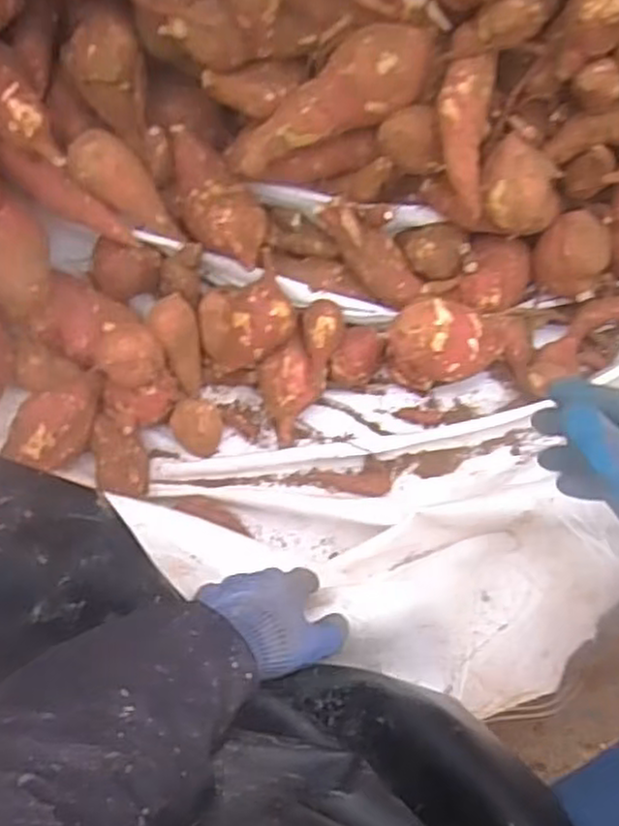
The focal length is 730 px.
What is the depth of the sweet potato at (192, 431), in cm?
84.2
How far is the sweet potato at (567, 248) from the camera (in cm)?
83.1
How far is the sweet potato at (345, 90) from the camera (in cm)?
70.2
